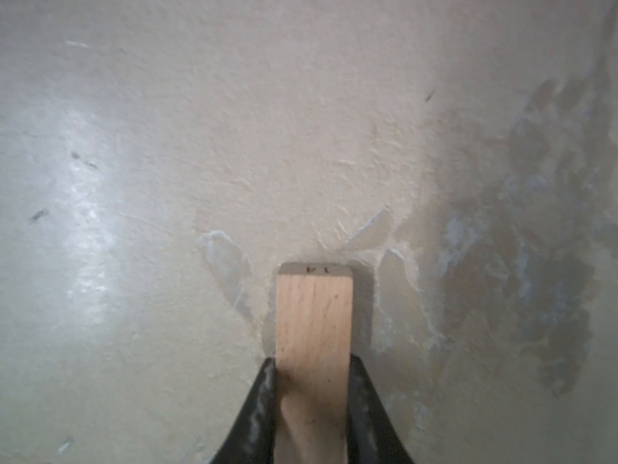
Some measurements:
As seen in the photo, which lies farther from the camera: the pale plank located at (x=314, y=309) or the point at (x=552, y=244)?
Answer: point at (x=552, y=244)
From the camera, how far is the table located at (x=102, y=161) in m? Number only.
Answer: 0.09
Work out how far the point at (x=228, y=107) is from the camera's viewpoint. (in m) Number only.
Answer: 0.09
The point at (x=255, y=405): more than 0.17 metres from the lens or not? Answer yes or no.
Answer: no
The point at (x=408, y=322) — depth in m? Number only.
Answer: 0.11
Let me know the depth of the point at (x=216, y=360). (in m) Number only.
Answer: 0.10
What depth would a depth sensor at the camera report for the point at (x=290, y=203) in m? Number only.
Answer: 0.09
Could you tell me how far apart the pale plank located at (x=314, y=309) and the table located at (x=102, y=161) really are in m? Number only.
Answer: 0.08
